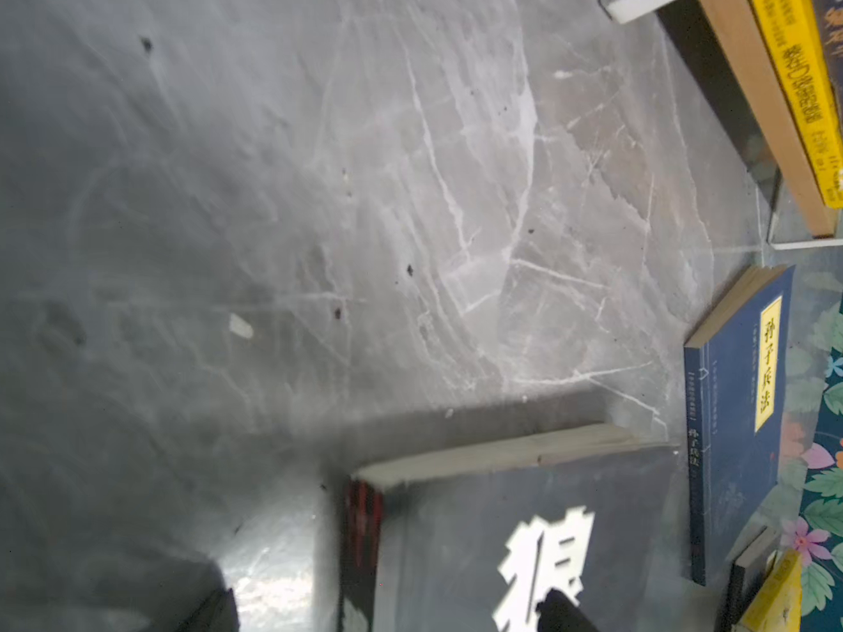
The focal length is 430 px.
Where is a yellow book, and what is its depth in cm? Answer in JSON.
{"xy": [796, 35], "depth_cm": 15.8}
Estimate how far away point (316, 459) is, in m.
0.106
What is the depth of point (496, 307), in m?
0.142
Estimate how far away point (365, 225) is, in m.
0.108
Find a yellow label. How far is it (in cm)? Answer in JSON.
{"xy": [770, 317], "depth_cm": 30.0}
